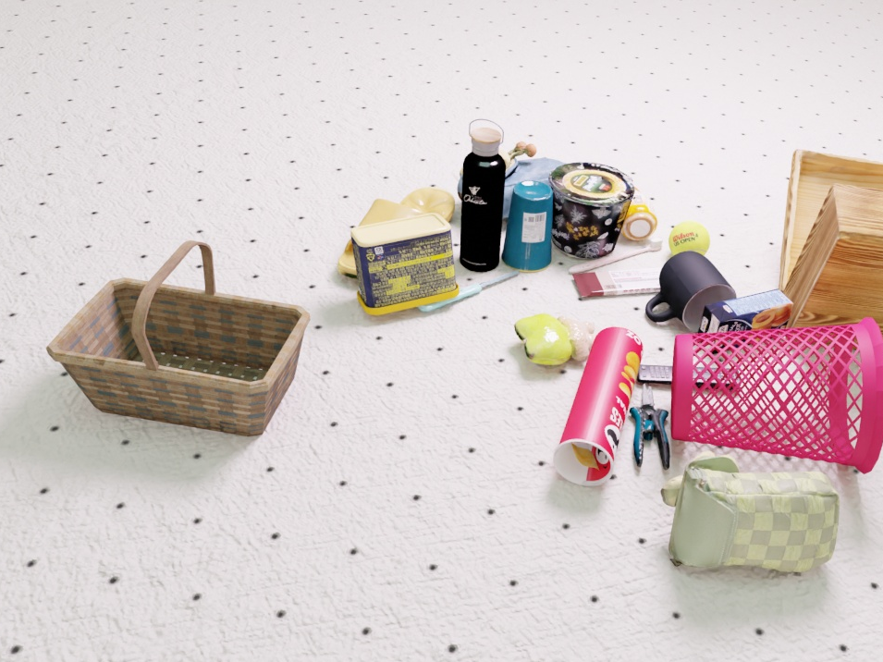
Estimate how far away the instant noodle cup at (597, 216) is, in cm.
133.0
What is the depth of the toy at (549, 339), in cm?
113.5
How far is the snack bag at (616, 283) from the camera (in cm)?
127.9
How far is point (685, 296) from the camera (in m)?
1.179
